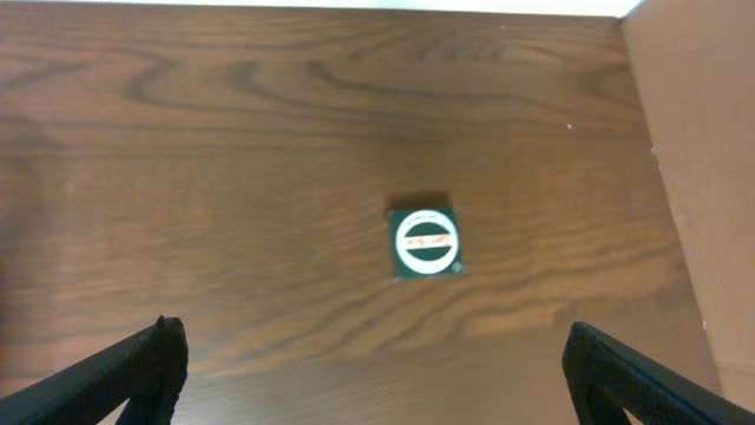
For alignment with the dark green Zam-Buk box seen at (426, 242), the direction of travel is right.
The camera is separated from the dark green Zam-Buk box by thirty-four centimetres.
